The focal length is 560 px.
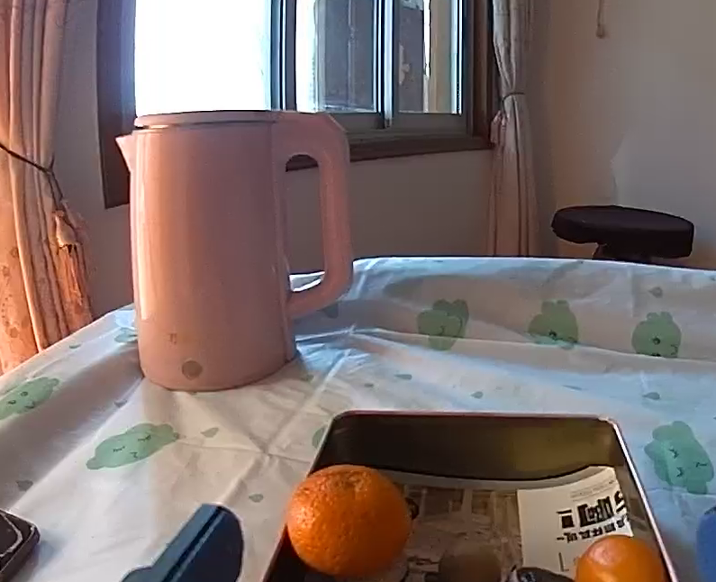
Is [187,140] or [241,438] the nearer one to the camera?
[241,438]

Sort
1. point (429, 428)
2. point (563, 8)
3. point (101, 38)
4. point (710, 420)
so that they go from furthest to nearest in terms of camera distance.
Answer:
point (563, 8) → point (101, 38) → point (710, 420) → point (429, 428)

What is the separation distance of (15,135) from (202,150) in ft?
2.12

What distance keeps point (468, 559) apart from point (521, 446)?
0.279 feet

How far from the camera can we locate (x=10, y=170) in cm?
79.2

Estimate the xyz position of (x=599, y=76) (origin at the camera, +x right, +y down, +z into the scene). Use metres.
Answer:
(1.100, -1.066, 2.319)

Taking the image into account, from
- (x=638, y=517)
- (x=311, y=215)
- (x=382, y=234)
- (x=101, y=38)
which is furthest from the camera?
(x=382, y=234)

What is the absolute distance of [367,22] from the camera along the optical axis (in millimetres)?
1830

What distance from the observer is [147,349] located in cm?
43.4

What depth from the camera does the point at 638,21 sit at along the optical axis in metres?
2.13

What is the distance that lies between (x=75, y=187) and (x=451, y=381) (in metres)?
0.91

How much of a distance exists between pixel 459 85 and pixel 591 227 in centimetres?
86.3

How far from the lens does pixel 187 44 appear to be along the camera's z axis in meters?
1.26

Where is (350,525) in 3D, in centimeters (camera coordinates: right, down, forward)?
(-0.5, 8.1, 18.1)

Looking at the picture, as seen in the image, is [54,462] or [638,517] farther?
[54,462]

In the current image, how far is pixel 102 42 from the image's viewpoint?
3.199ft

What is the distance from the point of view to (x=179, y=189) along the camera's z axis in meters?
0.39

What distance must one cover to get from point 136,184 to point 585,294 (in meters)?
0.39

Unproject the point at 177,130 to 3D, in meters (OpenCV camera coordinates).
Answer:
(-0.136, -0.119, 0.382)

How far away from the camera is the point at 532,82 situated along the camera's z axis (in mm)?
2415

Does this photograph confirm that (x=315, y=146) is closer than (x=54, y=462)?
No

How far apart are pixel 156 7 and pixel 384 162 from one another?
92.5 cm

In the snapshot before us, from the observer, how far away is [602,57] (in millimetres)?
2283
